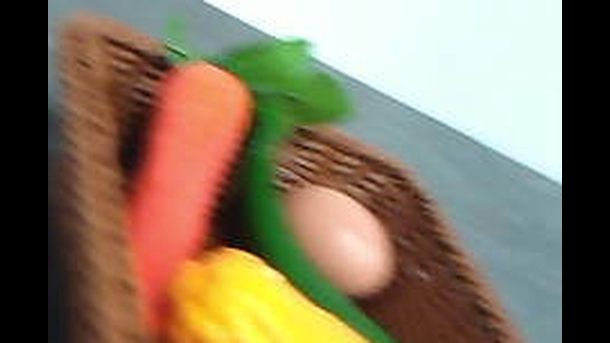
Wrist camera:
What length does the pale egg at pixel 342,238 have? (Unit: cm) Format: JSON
{"answer_cm": 5.8}

